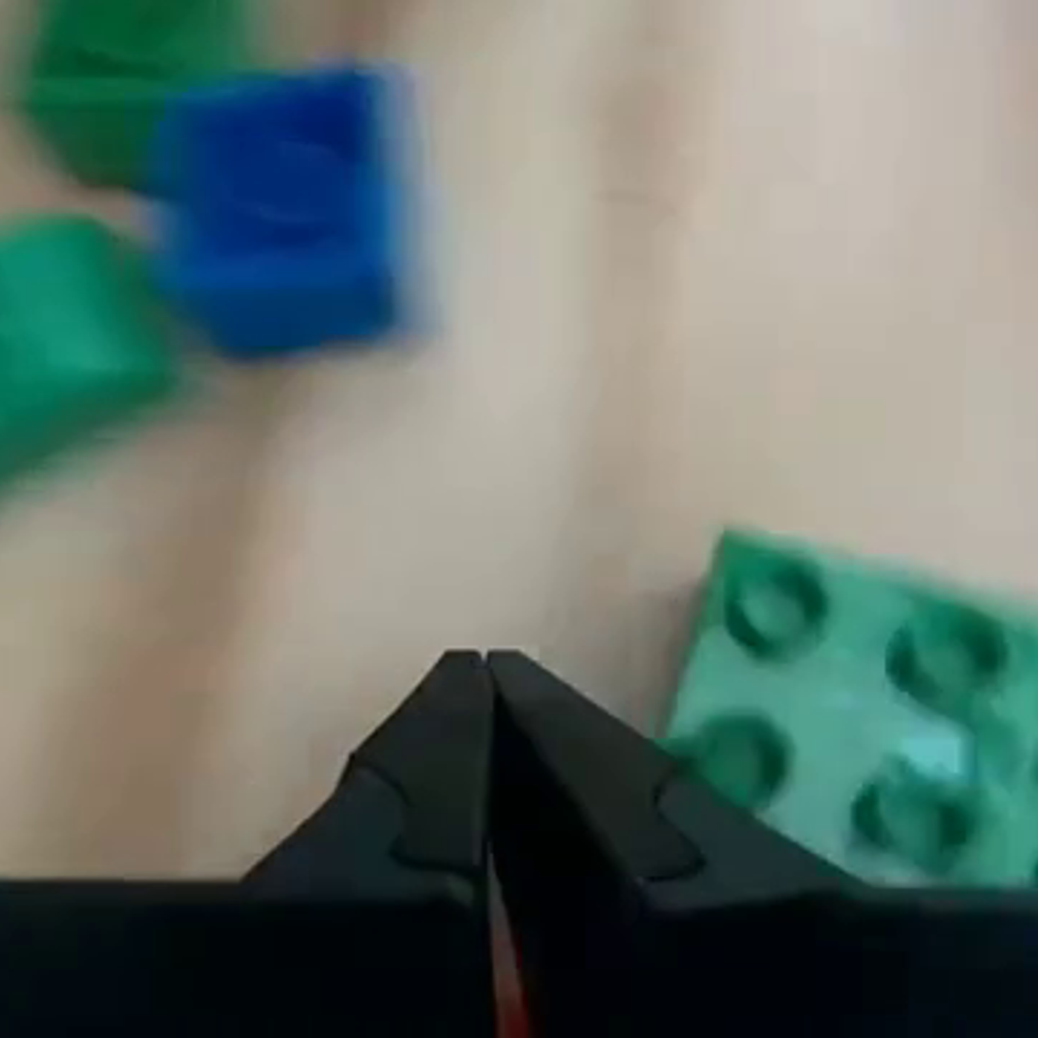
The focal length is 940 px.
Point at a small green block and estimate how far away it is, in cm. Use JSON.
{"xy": [122, 53], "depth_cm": 14.6}
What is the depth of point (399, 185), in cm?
13.2
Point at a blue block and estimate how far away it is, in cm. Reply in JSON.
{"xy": [275, 162], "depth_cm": 13.2}
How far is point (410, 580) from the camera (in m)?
0.119
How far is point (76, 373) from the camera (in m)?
0.132
